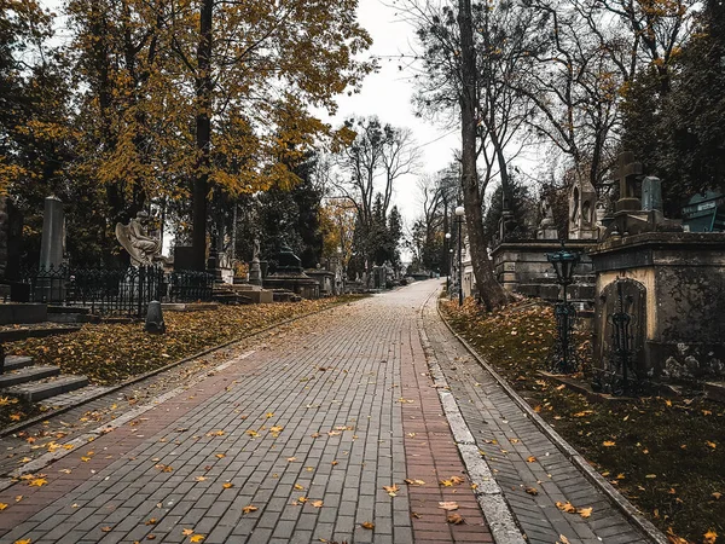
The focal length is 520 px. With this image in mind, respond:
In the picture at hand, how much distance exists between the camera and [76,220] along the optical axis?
2719 cm

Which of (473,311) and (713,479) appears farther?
(473,311)

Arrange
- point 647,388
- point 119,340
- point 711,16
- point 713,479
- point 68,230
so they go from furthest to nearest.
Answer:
point 68,230 > point 711,16 > point 119,340 > point 647,388 > point 713,479

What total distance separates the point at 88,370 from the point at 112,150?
45.3 feet

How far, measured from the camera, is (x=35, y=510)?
3.65m

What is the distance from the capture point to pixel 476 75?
645 inches

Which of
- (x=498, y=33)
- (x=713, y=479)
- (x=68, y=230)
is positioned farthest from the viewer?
(x=68, y=230)

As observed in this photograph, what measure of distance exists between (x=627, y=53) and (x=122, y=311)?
857 inches

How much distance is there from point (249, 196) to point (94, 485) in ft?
134

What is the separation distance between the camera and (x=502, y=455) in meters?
4.99

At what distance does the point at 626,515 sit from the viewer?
3.64 m

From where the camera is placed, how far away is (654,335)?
5.83 metres

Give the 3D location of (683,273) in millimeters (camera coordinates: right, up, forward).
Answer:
(3562, -20, 5781)

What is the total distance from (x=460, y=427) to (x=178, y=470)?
9.62 ft

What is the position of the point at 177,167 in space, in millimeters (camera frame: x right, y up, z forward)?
(-6378, 3594, 17906)

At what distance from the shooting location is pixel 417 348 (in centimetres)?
1152

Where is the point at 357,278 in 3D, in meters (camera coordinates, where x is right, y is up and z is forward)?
(-0.55, -0.67, 52.28)

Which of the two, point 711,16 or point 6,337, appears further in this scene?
point 711,16

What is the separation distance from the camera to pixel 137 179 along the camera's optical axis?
1966 centimetres

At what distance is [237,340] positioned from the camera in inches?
476

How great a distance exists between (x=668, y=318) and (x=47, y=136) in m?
22.4

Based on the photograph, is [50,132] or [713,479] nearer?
[713,479]

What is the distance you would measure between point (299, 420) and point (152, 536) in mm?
2673
